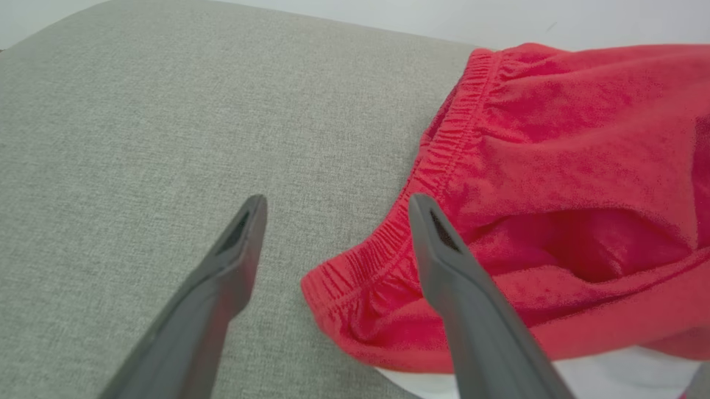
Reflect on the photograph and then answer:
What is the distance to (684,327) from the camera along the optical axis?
119mm

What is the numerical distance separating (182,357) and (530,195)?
123mm

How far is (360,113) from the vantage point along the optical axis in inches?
9.38

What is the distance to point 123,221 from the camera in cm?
16.2

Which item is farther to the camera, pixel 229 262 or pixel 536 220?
pixel 536 220

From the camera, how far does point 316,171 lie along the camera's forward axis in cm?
19.8

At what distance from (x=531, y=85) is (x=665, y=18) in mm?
564

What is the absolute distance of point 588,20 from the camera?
1.705 ft

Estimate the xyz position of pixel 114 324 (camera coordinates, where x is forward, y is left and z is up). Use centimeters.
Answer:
(13.5, 9.3, -4.9)

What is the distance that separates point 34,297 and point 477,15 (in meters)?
0.581

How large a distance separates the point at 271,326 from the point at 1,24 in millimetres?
775

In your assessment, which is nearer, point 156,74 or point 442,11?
point 156,74

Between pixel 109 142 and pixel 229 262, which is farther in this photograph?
pixel 109 142

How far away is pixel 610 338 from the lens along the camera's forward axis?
121mm

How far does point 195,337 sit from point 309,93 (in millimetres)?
205

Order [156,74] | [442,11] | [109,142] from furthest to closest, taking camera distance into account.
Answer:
[442,11], [156,74], [109,142]

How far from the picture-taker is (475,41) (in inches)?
21.42

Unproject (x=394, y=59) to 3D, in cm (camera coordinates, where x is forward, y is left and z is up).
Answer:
(30.7, -3.4, 12.2)

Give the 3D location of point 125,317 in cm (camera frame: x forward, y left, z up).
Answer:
(13.8, 9.0, -4.6)

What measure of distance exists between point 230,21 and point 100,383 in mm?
315

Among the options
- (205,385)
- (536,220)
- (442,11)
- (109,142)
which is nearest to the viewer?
(205,385)

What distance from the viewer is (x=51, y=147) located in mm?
184

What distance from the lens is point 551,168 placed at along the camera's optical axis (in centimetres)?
13.5
